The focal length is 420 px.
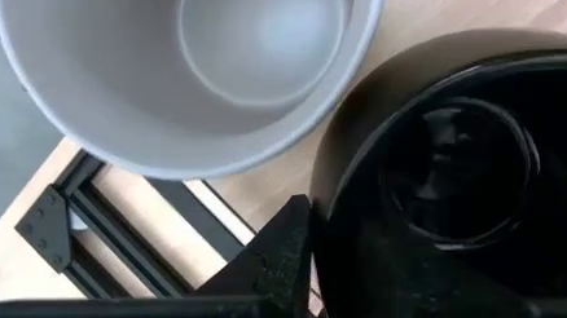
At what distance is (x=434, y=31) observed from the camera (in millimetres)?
329

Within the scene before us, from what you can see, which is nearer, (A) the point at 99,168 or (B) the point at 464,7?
(B) the point at 464,7

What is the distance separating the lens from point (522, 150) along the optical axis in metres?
0.167

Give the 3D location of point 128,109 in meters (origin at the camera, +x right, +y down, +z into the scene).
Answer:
(-0.051, -0.017, 0.139)

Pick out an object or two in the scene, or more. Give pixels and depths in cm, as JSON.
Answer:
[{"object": "grey mug", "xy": [188, 22], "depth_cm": 19.0}]

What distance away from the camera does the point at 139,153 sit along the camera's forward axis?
0.116 metres

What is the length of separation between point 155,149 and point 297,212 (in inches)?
2.02

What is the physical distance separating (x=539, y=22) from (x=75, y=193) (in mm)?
413

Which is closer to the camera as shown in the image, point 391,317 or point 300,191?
point 391,317

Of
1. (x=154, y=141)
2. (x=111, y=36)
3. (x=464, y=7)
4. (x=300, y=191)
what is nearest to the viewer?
(x=154, y=141)

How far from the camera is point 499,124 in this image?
0.167m

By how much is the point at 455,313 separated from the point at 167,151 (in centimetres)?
9.1

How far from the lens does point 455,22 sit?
325 mm

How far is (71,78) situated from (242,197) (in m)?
0.264

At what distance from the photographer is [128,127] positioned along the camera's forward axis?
12.9 centimetres

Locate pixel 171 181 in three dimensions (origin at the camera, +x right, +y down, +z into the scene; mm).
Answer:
(-104, 21, 392)

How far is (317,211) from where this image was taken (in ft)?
0.332

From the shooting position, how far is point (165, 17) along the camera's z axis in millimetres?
181
